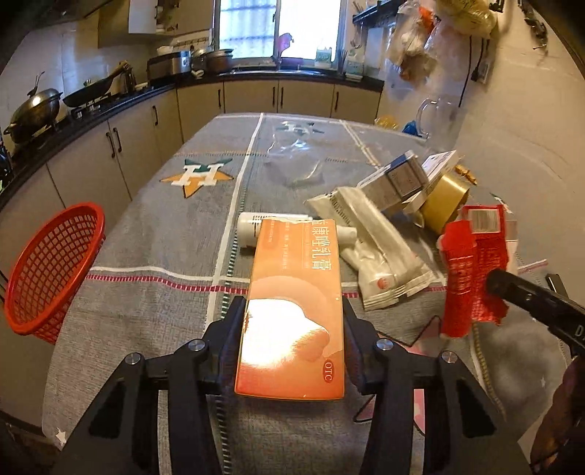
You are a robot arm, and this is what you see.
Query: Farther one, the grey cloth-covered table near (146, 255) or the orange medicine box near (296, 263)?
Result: grey cloth-covered table
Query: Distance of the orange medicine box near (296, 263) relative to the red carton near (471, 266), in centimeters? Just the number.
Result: 9.9
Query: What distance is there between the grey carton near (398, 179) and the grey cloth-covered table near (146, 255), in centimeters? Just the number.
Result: 24.9
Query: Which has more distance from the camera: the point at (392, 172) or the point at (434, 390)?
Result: point at (392, 172)
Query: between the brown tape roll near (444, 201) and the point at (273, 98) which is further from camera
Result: point at (273, 98)
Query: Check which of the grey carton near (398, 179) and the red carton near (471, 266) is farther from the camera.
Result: grey carton
